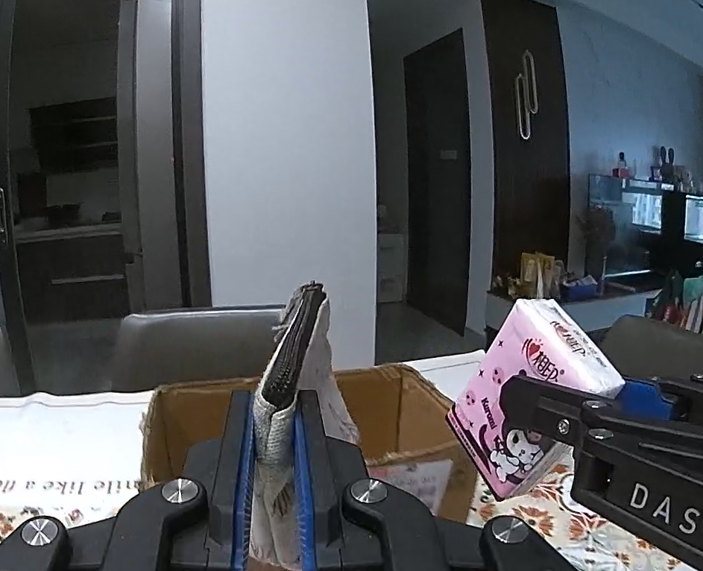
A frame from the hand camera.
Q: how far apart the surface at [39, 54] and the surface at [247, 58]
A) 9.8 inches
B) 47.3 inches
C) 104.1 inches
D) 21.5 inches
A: C
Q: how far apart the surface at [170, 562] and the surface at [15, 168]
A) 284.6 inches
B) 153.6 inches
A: B
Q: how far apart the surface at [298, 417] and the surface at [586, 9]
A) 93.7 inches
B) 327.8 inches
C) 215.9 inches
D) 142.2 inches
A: D
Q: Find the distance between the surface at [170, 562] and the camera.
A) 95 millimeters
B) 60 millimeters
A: B
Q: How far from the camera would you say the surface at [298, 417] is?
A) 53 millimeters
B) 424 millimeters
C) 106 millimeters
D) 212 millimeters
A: C
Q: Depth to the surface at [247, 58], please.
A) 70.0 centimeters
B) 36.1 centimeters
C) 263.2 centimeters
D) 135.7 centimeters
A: D
